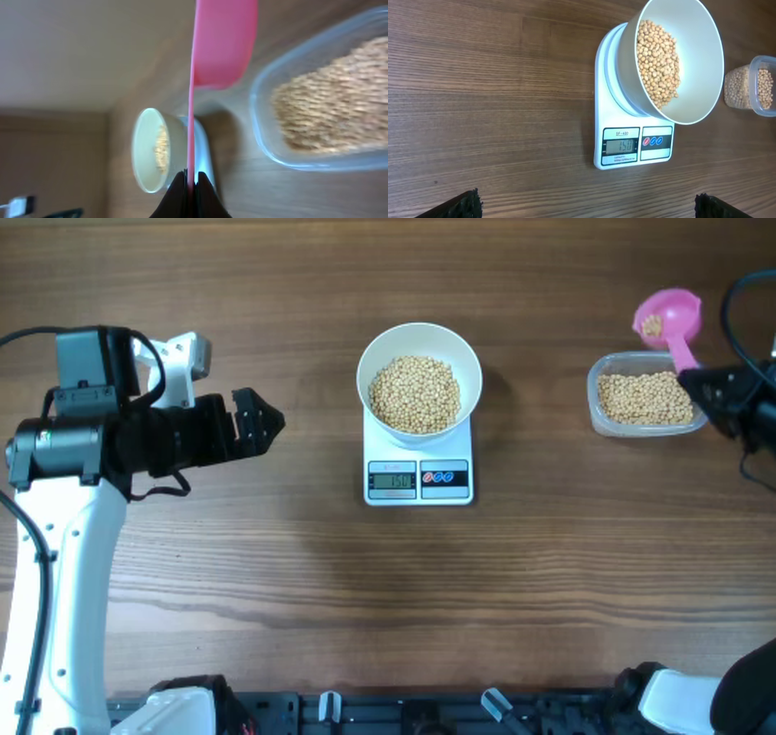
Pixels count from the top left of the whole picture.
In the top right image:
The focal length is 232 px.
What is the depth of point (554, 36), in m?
0.31
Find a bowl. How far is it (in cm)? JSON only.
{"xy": [699, 58], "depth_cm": 34.7}
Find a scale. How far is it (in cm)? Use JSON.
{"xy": [622, 145], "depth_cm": 34.4}
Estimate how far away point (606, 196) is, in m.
0.35
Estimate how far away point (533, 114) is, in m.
0.30
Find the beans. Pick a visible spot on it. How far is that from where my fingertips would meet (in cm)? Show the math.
Where the fingertips would meet: pixel (591, 205), depth ≈ 9.5 cm
Beans: pixel (656, 62), depth ≈ 31.3 cm
Forward = object depth − fingertip depth = 31.3 − 9.5 = 21.8 cm
Right of the fingertips ≈ 8.6 cm
Down from the fingertips ≈ -11.6 cm
Total distance = √(forward² + right² + down²) = √(21.8² + 8.6² + (-11.6)²) = 26.1 cm
